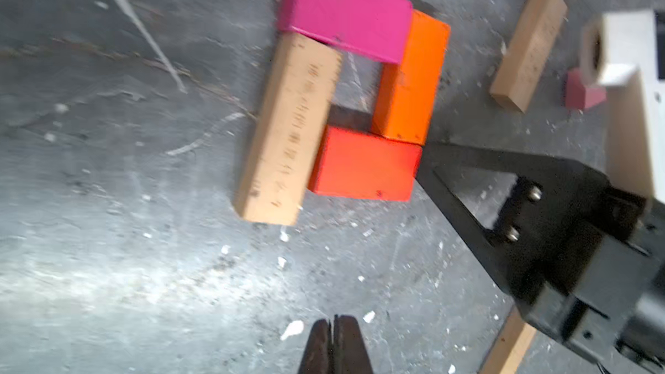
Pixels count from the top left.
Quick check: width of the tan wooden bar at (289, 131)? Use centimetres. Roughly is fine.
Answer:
3 centimetres wide.
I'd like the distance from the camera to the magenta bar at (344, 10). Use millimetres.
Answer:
Roughly 158 millimetres from the viewpoint.
